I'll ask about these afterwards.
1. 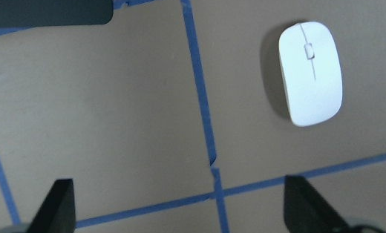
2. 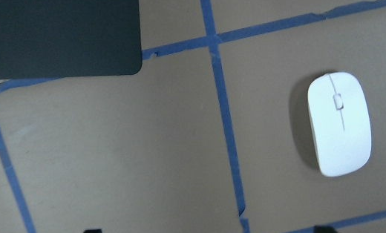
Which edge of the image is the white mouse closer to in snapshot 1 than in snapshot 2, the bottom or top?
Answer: top
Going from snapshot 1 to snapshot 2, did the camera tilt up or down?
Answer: up
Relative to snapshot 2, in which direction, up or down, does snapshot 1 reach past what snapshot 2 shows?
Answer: down
